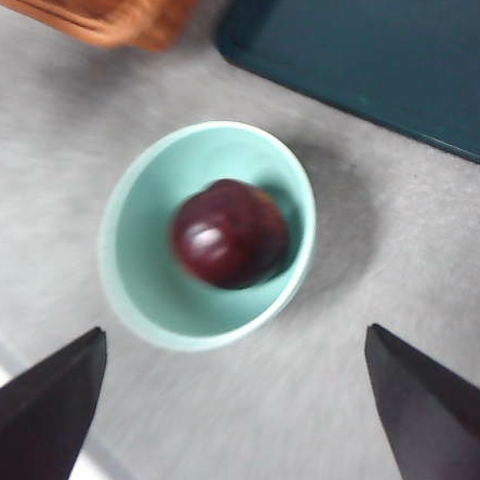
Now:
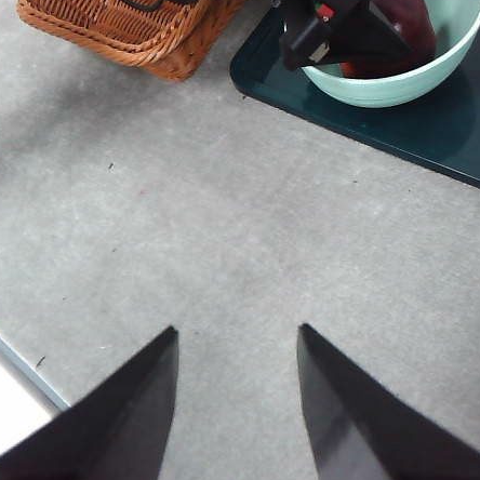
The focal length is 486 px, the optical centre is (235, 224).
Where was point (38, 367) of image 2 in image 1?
hidden
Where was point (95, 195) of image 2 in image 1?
[81, 186]
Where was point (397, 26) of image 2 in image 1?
moved
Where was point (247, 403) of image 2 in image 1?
[243, 414]
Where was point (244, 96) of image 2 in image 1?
[232, 67]
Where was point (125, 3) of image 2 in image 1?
out of view
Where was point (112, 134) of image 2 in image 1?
[95, 117]
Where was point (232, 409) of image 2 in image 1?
[229, 419]
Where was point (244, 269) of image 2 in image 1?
hidden
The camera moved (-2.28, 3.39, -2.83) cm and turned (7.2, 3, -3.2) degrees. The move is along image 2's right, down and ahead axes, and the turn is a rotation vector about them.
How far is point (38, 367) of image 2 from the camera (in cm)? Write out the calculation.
Same point in image 1: hidden, so can't triangulate
Depth ≈ 34.0 cm
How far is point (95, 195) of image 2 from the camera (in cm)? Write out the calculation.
Same point in image 1: (81, 186)
Lens distortion: small
With the camera's turn undone = (81, 186) rotated by (-7.2, -3, 3.2) degrees = (54, 238)
Disparity in y = 238 − 195 = 43 px
Pixels from centre = 238 − 224 = 14 px
Depth = (focal length × move down − pixels from centre × move ahead) / disparity = (486 × 3.39 − 14 × (-2.83)) / 43 = (1647.54 − (-39.62)) / 43 = 1687.16 / 43 = 39.2 cm
